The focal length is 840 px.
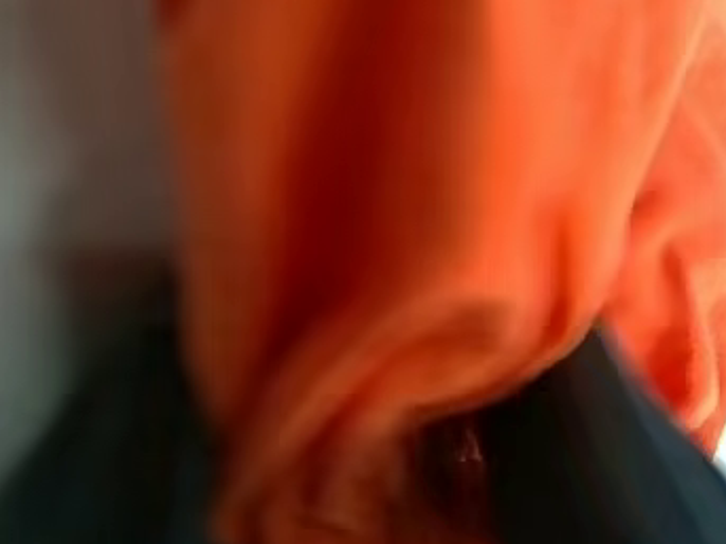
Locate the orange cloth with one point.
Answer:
(451, 98)

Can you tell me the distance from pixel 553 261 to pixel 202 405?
0.097ft

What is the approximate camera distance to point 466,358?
0.07 metres

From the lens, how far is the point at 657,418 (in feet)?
0.22

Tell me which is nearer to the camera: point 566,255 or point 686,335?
point 566,255

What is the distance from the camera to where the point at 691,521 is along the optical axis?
6.7cm

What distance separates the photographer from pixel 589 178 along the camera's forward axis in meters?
0.07

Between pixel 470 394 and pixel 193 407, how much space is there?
0.02 m

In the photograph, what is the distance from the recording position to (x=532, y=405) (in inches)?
2.73

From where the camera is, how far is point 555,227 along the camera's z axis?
67 millimetres

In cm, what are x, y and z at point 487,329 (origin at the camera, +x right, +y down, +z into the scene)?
(0.9, 0.4, 6.6)

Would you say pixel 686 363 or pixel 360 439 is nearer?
pixel 360 439

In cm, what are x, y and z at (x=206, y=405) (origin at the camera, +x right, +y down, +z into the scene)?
(-1.2, 1.0, 6.5)

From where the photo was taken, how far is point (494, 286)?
6.4 cm

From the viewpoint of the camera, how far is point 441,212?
0.06 meters
